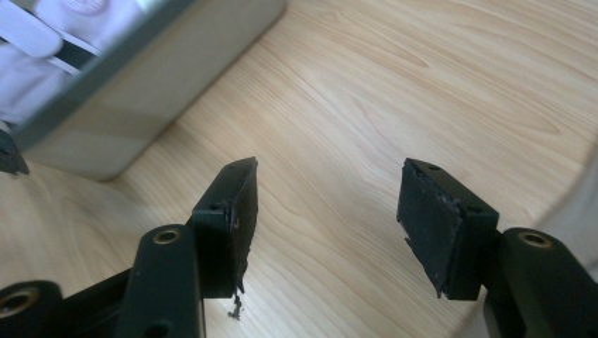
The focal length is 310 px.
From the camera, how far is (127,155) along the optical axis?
251mm

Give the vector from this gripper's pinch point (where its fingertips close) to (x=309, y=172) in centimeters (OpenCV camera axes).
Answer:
(-0.1, -0.4, 11.4)

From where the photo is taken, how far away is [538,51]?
226mm

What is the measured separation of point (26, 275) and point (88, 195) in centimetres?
7.4

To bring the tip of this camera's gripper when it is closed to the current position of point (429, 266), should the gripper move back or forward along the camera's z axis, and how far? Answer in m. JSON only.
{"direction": "back", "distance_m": 0.029}

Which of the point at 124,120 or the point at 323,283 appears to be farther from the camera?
the point at 124,120

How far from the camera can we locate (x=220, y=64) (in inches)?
10.51

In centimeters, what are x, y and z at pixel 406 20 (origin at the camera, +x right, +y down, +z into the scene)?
(9.3, -12.7, 26.1)

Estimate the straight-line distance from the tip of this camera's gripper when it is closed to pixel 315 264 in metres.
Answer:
0.105

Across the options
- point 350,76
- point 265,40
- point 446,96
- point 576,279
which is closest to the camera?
point 576,279

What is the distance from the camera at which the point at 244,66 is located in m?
0.277

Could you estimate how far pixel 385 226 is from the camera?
7.92 inches

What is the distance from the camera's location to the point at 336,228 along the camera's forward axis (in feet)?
0.679

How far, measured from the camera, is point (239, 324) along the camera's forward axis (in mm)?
197

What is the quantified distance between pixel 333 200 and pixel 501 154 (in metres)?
0.116

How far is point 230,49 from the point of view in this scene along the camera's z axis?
0.265m

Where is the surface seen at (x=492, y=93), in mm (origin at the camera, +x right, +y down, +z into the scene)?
(141, -54, 220)

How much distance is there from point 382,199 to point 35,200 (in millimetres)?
293

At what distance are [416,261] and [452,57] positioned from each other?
160mm

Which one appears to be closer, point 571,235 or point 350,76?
point 571,235

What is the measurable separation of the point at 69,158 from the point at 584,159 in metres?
0.341

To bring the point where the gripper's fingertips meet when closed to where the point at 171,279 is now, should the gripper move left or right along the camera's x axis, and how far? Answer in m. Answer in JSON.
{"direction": "left", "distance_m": 0.032}

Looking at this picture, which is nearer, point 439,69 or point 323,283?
point 323,283

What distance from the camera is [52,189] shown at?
26.7 cm

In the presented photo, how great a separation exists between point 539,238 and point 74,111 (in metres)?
0.237

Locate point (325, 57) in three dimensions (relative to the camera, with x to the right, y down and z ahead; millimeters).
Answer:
(23, -96, 263)

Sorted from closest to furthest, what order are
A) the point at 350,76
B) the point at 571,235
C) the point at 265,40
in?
1. the point at 571,235
2. the point at 350,76
3. the point at 265,40
